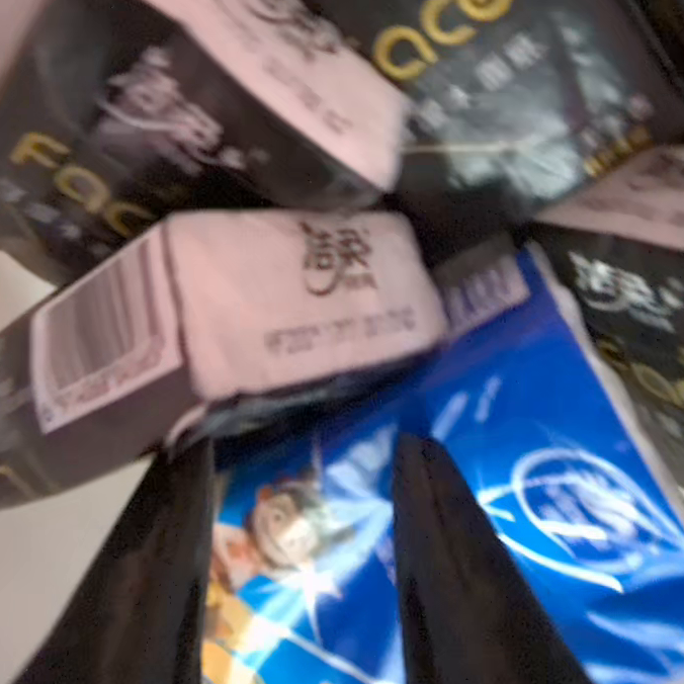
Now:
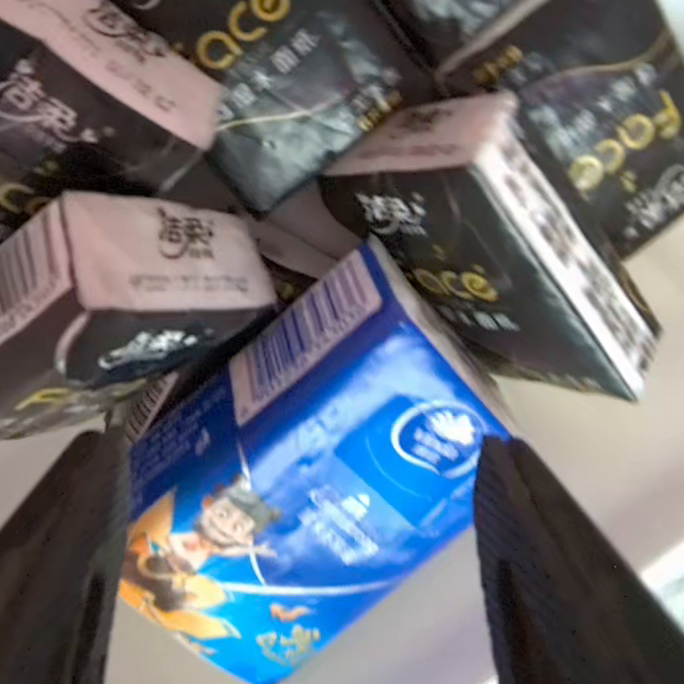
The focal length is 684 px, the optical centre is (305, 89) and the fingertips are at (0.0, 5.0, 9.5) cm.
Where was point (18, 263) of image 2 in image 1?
[110, 306]
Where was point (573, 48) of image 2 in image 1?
out of view
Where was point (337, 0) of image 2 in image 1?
out of view
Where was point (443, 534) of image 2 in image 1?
out of view
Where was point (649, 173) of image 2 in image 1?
out of view
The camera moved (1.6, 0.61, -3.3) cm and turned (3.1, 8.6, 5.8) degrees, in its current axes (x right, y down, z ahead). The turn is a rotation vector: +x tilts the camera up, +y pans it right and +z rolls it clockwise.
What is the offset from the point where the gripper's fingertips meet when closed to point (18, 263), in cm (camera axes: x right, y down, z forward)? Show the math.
Same point in image 1: (110, 306)
Lens distortion: small
Without the rotation = (110, 306) rotated by (-3.1, -8.6, -5.8) degrees = (15, 386)
Parallax in y = 386 − 263 = 123 px
Pixels from centre = 386 − 89 = 297 px
Depth = (focal length × move down − pixels from centre × move ahead) / parallax = (684 × 0.61 − 297 × (-3.3)) / 123 = (417.24 − (-980.1)) / 123 = 1397.34 / 123 = 11.4 cm
Right of the camera ≈ -4.8 cm
Down from the camera ≈ 2.7 cm
Offset = (right, down, depth) − fingertips = (-4.8, 2.7, 11.4) − (0.0, 5.0, 9.5) = (-4.8, -2.3, 1.9) cm
If I closed now, would that point be between the fingertips? no
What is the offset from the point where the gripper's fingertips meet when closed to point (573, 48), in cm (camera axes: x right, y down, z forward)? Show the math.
Same point in image 1: out of view, so can't triangulate
Estimated depth ≈ 13.6 cm
Right of the camera = (x − centre x) × depth / focal length = (573 − 305) × 13.6 / 684 = 5.3 cm
Down from the camera = (y − centre y) × depth / focal length = (48 − 89) × 13.6 / 684 = -0.8 cm
Offset = (right, down, depth) − fingertips = (5.3, -0.8, 13.6) − (0.0, 5.0, 9.5) = (5.3, -5.8, 4.1) cm
If I closed now, would that point be between the fingertips? no
